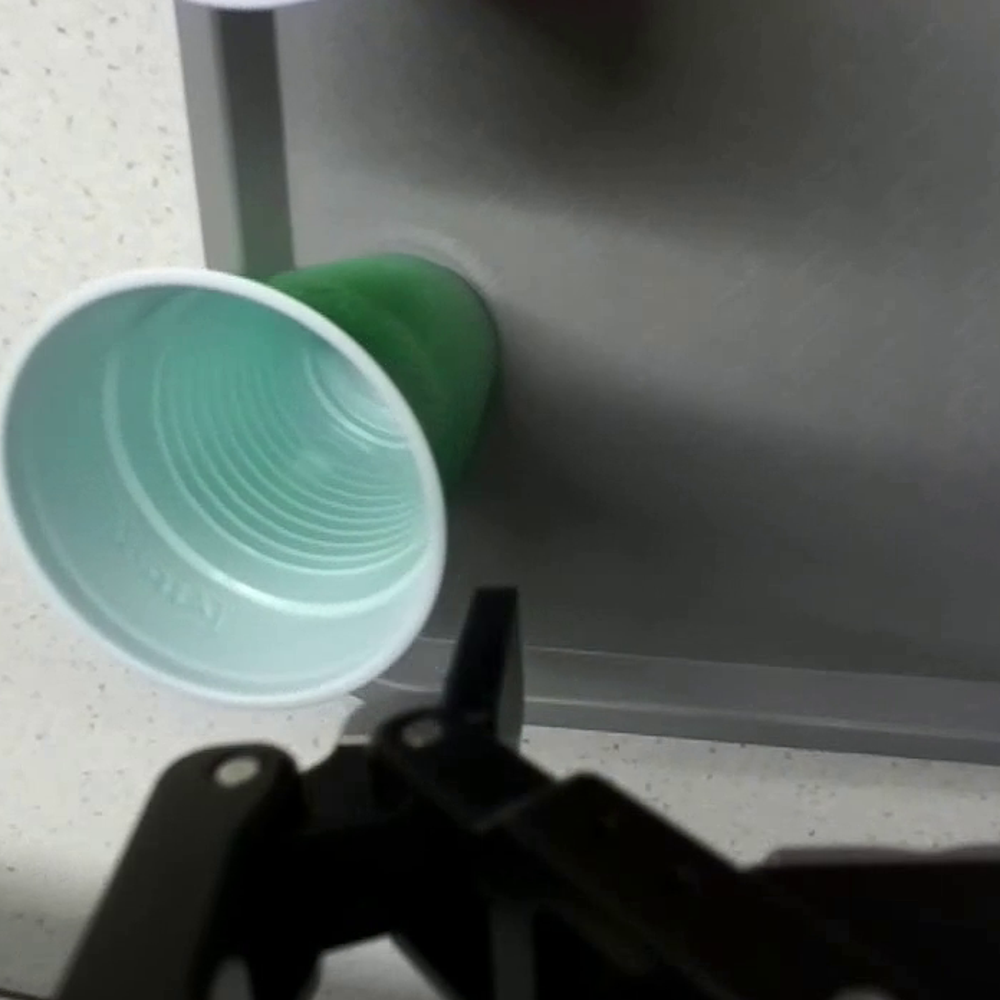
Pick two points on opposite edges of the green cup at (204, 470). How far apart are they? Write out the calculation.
True size ≈ 8.8 cm
Edges: (37, 333), (411, 641)
Apparent size = √((411 - 37)² + (641 - 333)²) = 484 px
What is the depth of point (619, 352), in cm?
30.0
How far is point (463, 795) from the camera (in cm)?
10.4
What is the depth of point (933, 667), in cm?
32.7
